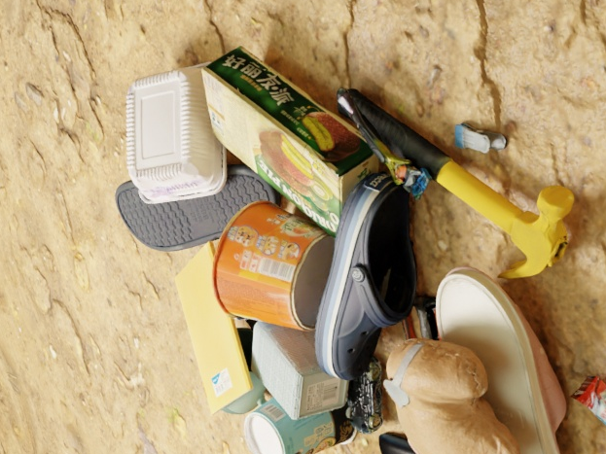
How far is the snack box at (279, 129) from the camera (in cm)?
101.8
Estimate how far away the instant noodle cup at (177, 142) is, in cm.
113.8
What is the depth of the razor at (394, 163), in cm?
91.1
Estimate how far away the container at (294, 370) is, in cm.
111.5
